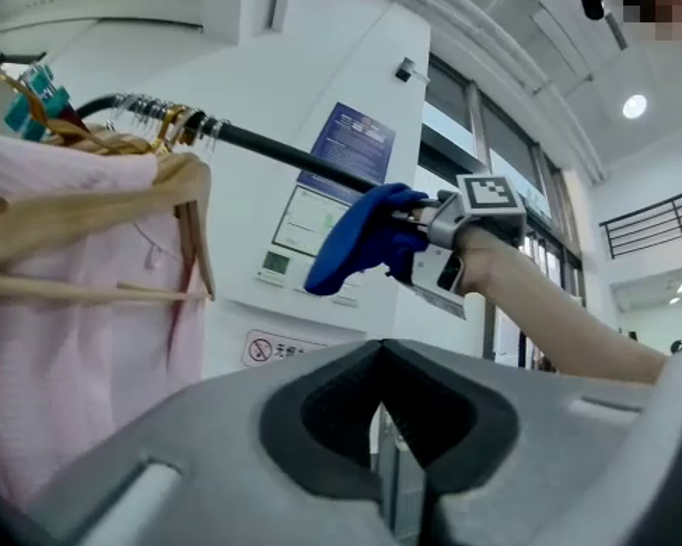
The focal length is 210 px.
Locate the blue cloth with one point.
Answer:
(364,237)

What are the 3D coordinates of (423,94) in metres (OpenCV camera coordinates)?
(0.459, -1.074, 0.932)

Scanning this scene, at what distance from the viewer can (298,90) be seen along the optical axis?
2.296 ft

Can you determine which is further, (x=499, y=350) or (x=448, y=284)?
(x=499, y=350)

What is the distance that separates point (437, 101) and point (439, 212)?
2.460 m

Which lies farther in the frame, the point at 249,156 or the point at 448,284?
the point at 249,156

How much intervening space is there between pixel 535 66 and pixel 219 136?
3.837 m

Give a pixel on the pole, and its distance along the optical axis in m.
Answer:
[265, 143], 0.245 m

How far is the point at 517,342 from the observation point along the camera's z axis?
4.398 ft

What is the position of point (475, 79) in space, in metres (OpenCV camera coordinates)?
(1.694, -2.575, 1.724)

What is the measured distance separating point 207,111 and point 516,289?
99.0cm

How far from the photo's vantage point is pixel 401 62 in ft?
3.036

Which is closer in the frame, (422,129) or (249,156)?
(249,156)

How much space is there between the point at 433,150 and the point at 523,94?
2.599m

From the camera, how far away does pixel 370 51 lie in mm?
862

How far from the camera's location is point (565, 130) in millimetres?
1814

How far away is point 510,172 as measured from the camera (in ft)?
5.944

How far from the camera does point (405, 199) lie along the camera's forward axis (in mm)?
224

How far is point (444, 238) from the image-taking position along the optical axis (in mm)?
193
